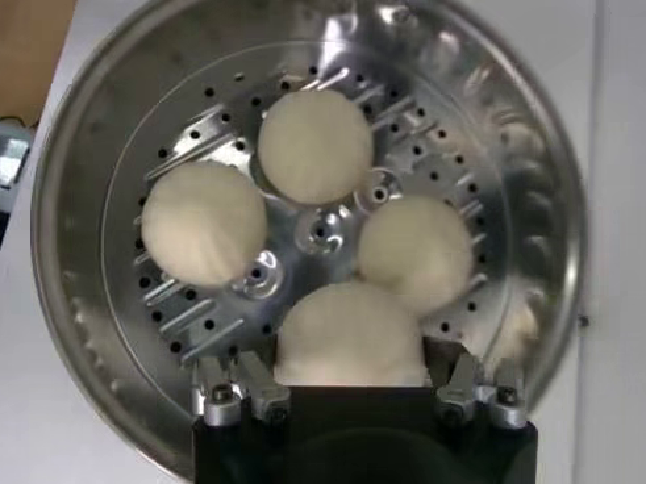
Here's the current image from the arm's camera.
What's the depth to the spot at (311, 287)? About 0.292 m.
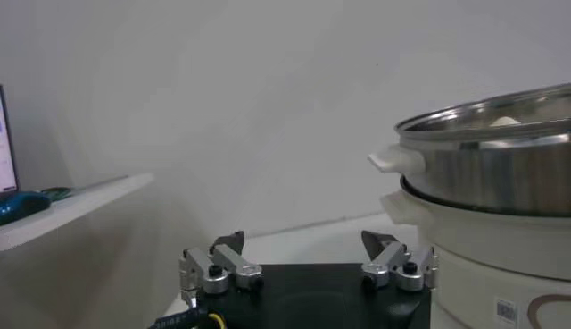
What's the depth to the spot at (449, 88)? About 0.607 m.
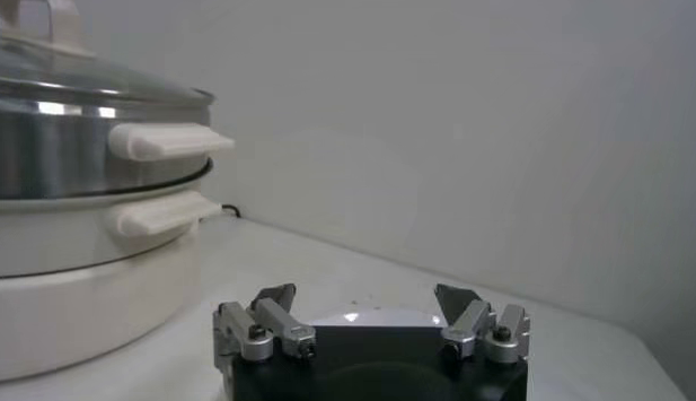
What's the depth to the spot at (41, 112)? About 0.231 m.
